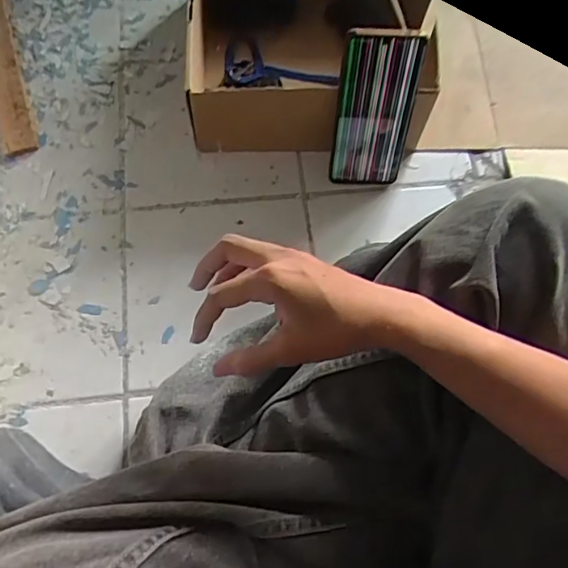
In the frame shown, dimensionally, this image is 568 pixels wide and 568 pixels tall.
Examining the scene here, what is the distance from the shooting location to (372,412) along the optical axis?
0.38m

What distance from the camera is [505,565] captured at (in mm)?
350

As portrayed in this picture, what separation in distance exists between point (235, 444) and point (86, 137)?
1.320ft

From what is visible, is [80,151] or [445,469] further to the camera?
[80,151]

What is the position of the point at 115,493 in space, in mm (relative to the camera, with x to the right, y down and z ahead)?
(-112, 140, 358)

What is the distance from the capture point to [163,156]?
24.16 inches

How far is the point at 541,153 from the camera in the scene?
626 millimetres

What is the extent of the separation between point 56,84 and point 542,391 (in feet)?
2.04

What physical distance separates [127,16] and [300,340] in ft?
1.86

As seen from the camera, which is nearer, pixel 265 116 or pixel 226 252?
pixel 226 252

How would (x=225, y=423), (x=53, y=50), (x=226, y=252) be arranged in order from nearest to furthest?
(x=226, y=252) < (x=225, y=423) < (x=53, y=50)

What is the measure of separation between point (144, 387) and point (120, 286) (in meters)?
0.11

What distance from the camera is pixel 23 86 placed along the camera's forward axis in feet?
2.11

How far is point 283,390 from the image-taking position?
0.43m

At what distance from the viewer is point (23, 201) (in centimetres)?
59.2

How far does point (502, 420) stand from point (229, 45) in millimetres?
539

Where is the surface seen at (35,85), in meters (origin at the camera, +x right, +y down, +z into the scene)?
(-0.298, -0.238, 0.644)

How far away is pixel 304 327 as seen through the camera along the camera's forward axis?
0.33 meters

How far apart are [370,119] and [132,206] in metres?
0.27

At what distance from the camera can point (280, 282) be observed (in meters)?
0.33

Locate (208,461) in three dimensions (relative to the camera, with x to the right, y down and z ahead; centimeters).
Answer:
(-5.3, 12.5, 37.9)

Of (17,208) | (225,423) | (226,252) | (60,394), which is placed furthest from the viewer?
(17,208)

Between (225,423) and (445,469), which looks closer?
(445,469)
